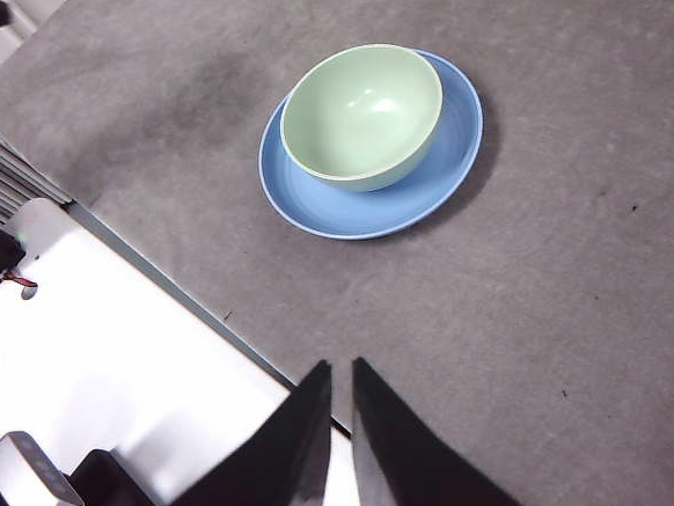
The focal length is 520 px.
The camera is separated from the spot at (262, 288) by 45.4 centimetres.
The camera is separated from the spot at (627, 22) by 45.8 centimetres.
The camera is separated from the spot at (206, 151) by 54.3 centimetres.
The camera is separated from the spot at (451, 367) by 37.8 centimetres.
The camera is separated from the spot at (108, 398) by 44.8 centimetres.
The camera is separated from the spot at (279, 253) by 46.5 centimetres.
